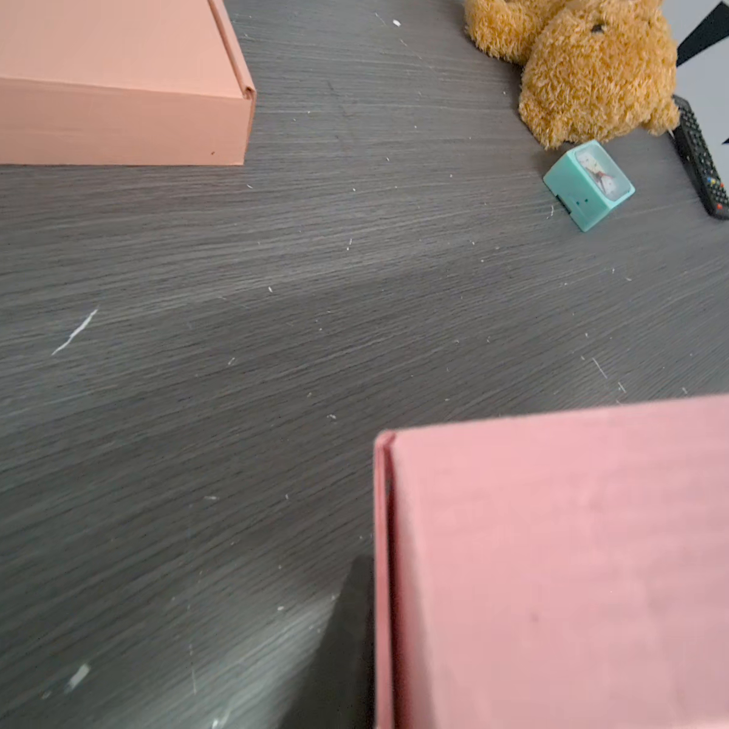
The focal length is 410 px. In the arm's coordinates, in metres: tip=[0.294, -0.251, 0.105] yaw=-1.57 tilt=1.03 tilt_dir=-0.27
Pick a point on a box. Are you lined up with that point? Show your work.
Box: at (0, 82)
Spot straight below the gripper: (386, 583)
Offset right in the image ≈ -0.142 m
Offset up in the image ≈ 0.160 m
Image right, in the arm's axes = (cos(yaw), sin(yaw)) = (cos(-1.57), sin(-1.57)) = (0.001, -1.000)
Image up, in the arm's axes = (-sin(yaw), cos(yaw)) = (1.000, 0.001)
Move = offset right × image right + offset up × image up = -0.142 × (0.001, -1.000) + 0.160 × (1.000, 0.001) = (0.160, 0.142) m
Goal = tip + move = (0.294, -0.251) + (0.160, 0.142) = (0.454, -0.109) m
Distance to move = √(0.160² + 0.142²) = 0.214 m
Lined up (within 0.02 m)? 0.214 ≥ 0.02, so no
